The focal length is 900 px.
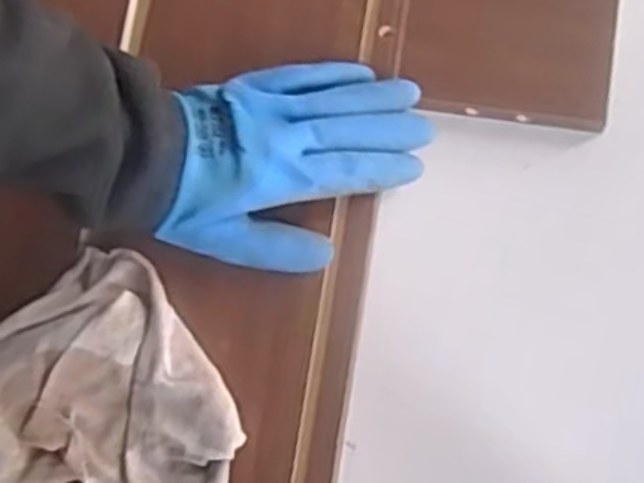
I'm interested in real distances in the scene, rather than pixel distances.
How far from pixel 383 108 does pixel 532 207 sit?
0.366 ft

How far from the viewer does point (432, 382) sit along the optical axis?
21.23 inches

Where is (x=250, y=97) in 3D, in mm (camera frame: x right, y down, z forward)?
(-39, -82, 532)

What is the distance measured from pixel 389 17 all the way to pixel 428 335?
0.658 ft

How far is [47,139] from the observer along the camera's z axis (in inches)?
18.01

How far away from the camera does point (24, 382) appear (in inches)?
20.96

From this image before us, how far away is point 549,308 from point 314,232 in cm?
15.2

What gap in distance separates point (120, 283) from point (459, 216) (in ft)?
0.67

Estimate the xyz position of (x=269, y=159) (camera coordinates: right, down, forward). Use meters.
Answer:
(-0.027, -0.045, 0.507)

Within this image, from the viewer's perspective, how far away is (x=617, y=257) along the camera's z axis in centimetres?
54.1

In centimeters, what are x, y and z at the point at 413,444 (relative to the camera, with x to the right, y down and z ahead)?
(5.5, 12.1, 53.0)

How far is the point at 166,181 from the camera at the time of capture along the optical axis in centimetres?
50.0

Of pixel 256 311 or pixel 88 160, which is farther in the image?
pixel 256 311

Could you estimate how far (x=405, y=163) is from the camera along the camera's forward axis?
0.54m

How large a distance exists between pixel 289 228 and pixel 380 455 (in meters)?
0.14

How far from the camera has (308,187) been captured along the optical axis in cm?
51.6

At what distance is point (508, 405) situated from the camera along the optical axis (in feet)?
1.75

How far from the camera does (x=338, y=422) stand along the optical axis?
0.53m

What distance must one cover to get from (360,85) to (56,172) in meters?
0.18

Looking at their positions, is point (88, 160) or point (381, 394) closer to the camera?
point (88, 160)
